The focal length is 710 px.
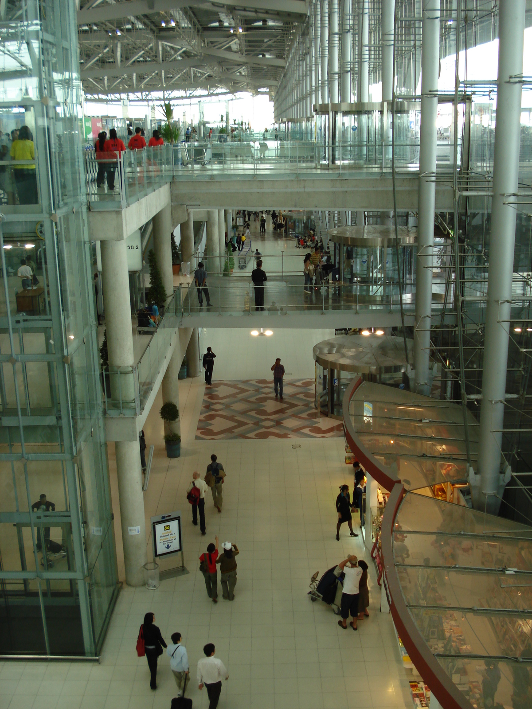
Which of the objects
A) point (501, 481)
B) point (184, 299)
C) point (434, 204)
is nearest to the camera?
point (501, 481)

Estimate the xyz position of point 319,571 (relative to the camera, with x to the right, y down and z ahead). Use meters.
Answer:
(0.91, 3.69, 12.05)

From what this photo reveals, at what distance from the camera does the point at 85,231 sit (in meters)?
10.2

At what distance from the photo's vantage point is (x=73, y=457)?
9742mm

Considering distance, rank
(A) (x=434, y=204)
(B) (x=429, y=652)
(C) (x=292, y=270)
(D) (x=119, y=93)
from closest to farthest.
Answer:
(B) (x=429, y=652)
(A) (x=434, y=204)
(C) (x=292, y=270)
(D) (x=119, y=93)

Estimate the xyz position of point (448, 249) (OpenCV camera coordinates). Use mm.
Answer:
(4349, -2504, 16859)

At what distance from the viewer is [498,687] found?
5.36 m

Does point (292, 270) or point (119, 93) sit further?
point (119, 93)

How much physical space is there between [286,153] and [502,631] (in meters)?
13.3

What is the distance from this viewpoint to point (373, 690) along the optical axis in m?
9.30

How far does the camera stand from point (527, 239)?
33.8 feet

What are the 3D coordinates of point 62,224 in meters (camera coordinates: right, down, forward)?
(-2.67, -1.70, 9.30)

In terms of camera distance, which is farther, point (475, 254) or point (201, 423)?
point (201, 423)

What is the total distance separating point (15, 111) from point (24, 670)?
296 inches

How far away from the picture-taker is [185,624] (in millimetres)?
10758

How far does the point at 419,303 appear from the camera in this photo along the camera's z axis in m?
13.5

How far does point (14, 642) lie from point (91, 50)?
1803 inches

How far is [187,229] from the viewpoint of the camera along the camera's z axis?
2453cm

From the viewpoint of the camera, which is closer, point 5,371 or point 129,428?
point 5,371

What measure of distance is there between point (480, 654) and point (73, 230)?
726cm

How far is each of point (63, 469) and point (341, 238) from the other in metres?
11.3

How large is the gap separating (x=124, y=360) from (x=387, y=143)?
30.5 feet

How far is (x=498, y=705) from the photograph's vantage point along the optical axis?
5.17 meters
